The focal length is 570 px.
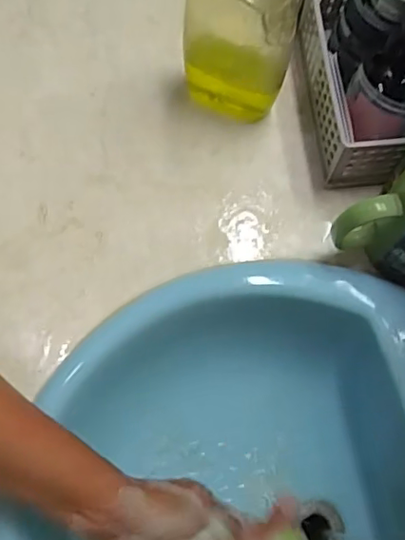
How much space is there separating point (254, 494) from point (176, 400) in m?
0.125

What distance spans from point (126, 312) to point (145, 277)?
0.124 feet

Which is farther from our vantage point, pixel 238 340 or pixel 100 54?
pixel 100 54

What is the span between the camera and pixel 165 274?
1.591 feet

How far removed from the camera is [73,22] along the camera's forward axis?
58.1 centimetres

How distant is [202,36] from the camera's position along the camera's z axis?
485 mm

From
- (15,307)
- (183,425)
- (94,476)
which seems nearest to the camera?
(94,476)

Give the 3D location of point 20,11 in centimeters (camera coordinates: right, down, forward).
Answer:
(-17.7, -24.8, 57.8)

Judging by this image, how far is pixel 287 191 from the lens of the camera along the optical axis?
0.512 meters

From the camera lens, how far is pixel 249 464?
1.767 feet

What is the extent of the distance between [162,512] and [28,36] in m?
0.458

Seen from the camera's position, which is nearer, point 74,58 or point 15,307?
point 15,307

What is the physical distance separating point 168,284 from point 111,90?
0.206 meters

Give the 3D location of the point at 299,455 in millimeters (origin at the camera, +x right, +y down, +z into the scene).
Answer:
(96, 184, 542)

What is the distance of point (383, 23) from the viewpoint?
1.564 ft

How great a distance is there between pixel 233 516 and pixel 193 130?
339 millimetres

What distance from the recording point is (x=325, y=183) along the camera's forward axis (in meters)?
0.521

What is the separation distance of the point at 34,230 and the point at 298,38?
1.006ft

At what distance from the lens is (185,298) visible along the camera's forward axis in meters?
0.465

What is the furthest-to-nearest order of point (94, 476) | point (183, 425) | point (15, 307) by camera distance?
point (183, 425)
point (15, 307)
point (94, 476)

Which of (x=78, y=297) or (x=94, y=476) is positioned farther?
(x=78, y=297)

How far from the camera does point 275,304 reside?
47.7cm

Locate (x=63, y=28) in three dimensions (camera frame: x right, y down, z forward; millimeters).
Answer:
(-136, -233, 579)
